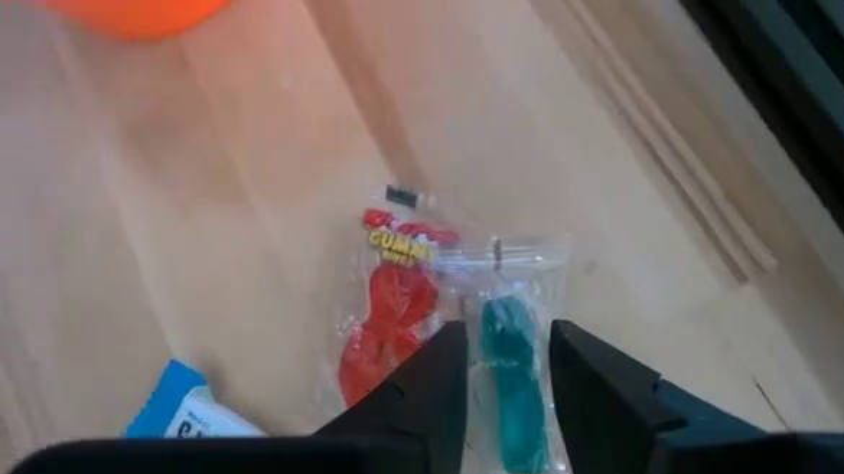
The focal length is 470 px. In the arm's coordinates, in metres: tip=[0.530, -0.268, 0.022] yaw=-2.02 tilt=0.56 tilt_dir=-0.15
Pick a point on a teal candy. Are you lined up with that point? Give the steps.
Teal candy: pixel (508, 324)
Spot straight below the gripper: (521, 339)
Offset right in the image ~ -0.003 m
Offset up in the image ~ 0.003 m
Image right, in the arm's axes = (cos(yaw), sin(yaw)) = (cos(-2.02), sin(-2.02)) = (-0.434, -0.901)
Image up, in the arm's axes = (-sin(yaw), cos(yaw)) = (0.901, -0.434)
Move = offset right * image right + offset up * image up = -0.003 * (-0.434, -0.901) + 0.003 * (0.901, -0.434) = (0.004, 0.001) m
Goal = tip + move = (0.530, -0.268) + (0.004, 0.001) = (0.534, -0.267) m
Distance to move = sqrt(0.004**2 + 0.001**2) = 0.004 m
Lined up (within 0.02 m)? 0.004 < 0.02, so yes
